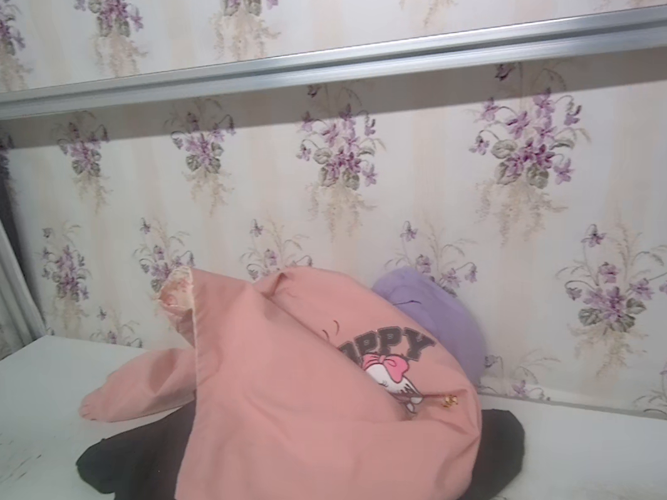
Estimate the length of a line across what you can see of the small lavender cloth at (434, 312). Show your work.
Real span ≈ 17.2 cm
Edges: (390, 271), (484, 359)
Span in pixels = √((484 − 390)² + (359 − 271)²) = 129 px
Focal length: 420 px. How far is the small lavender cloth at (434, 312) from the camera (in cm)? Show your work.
Distance = focal length × real span / span in pixels = 420 × 17.2 / 129 = 56.0 cm
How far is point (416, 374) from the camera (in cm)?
43.0
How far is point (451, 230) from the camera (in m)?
0.542
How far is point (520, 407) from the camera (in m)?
0.523
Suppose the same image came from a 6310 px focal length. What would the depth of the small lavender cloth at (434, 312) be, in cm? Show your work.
Distance = focal length × real span / span in pixels = 6310 × 17.2 / 129 = 841.3 cm
